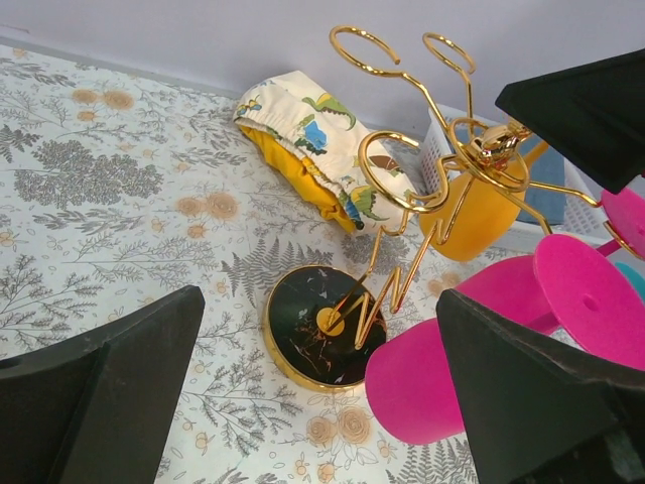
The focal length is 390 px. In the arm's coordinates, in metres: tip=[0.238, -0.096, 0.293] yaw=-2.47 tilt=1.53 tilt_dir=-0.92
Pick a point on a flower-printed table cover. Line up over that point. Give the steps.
Flower-printed table cover: at (137, 197)
Spot straight below the gripper: (200, 440)
Gap right in the image ≈ -0.124 m
Gap up in the image ≈ 0.260 m
Image right, in the arm's axes = (cos(yaw), sin(yaw)) = (cos(-2.47), sin(-2.47)) = (-0.783, -0.622)
Image up, in the arm's axes = (-sin(yaw), cos(yaw)) = (0.622, -0.783)
Move = gap right × image right + gap up × image up = -0.124 × (-0.783, -0.622) + 0.260 × (0.622, -0.783) = (0.259, -0.126) m
Target = tip + move = (0.238, -0.096) + (0.259, -0.126) = (0.497, -0.222) m
Length of the move = √(0.259² + (-0.126)²) = 0.288 m
Lined up to begin with (within 0.02 m)? 0.288 ≥ 0.02, so no
